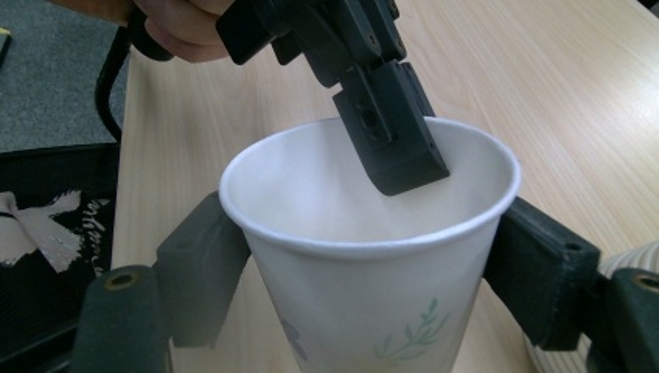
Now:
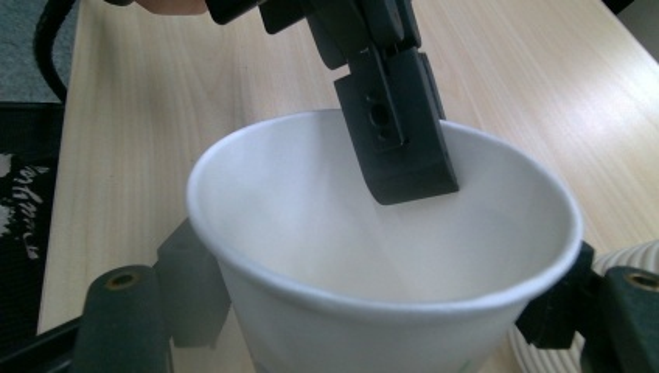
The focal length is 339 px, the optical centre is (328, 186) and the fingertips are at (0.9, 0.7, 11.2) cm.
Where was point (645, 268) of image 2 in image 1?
[655, 269]
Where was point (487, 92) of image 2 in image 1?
[500, 101]
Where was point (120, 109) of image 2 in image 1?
[163, 147]
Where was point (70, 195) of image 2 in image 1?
[126, 223]
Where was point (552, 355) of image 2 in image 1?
[564, 358]
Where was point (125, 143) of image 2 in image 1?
[167, 176]
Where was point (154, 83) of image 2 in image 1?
[189, 122]
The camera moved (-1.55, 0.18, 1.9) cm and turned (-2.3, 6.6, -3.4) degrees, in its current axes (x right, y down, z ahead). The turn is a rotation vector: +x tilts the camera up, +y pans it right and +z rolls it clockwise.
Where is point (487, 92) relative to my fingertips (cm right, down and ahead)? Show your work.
Match in image 1: (500, 101)
Lens distortion: small
Corrected for the turn = (500, 101) rotated by (2.3, -6.6, 3.4) degrees = (460, 100)
Parallax in x = 460 - 487 = -27 px
Pixels from centre = 460 - 328 = 132 px
Depth = (focal length * move right - pixels from centre * move ahead) / parallax = (339 * (-1.55) - 132 * 1.9) / (-27) = (-525.45 - 250.8) / (-27) = -776.25 / (-27) = 28.8 cm
Right of the camera = (x - centre x) * depth / focal length = (487 - 328) * 28.8 / 339 = 13.5 cm
Down from the camera = (y - centre y) * depth / focal length = (92 - 186) * 28.8 / 339 = -8.0 cm
From the fingertips = (right, down, depth) - fingertips = (13.5, -8.0, 28.8) - (0.9, 0.7, 11.2) = (12.6, -8.7, 17.6) cm
Is that point where the fingertips would close? no
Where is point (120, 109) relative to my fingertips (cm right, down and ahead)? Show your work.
Match in image 1: (163, 147)
Lens distortion: small
Corrected for the turn = (163, 147) rotated by (2.3, -6.6, 3.4) degrees = (114, 118)
Parallax in y = 118 - 109 = 9 px, too small to triangulate
Depth ≈ 18.4 cm
Right of the camera = (x - centre x) * depth / focal length = (120 - 328) * 18.4 / 339 = -11.3 cm
Down from the camera = (y - centre y) * depth / focal length = (109 - 186) * 18.4 / 339 = -4.2 cm
From the fingertips = (right, down, depth) - fingertips = (-11.3, -4.2, 18.4) - (0.9, 0.7, 11.2) = (-12.2, -4.9, 7.2) cm
Is that point where the fingertips would close? no
